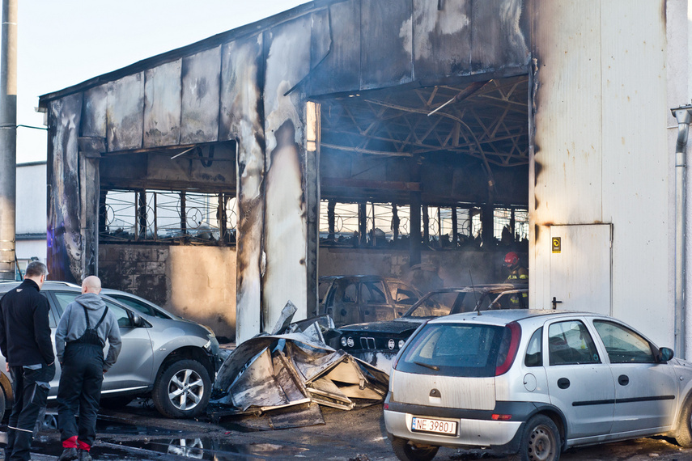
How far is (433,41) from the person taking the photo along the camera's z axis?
11.5 m

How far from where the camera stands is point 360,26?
1243 cm

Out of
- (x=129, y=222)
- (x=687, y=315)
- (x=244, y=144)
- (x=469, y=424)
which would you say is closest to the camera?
(x=469, y=424)

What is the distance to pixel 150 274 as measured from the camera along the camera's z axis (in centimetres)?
1886

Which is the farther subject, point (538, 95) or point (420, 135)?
point (420, 135)

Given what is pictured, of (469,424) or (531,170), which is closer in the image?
(469,424)

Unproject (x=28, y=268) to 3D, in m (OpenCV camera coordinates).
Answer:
(-2.97, 0.36, 7.10)

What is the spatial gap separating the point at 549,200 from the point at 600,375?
4094mm

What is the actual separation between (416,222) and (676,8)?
1498 cm

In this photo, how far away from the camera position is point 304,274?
13.0 metres

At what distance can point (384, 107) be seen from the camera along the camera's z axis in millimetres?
16969

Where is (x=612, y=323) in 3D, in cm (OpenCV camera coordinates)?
(260, 91, 739)

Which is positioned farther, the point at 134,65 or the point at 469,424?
the point at 134,65

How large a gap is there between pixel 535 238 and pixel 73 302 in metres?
6.26

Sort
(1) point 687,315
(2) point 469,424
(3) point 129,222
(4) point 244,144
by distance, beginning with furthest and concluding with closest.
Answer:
(3) point 129,222, (4) point 244,144, (1) point 687,315, (2) point 469,424

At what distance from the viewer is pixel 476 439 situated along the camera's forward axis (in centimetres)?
624

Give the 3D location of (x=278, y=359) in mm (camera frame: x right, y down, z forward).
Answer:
(-930, 1766, 10367)

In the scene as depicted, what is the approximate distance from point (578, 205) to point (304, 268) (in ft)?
15.9

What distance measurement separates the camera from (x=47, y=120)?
1789 centimetres

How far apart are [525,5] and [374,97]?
4.03m

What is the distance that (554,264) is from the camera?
1042 centimetres

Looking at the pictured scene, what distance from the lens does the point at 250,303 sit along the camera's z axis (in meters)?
13.8

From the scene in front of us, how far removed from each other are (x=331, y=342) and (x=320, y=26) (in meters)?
5.49
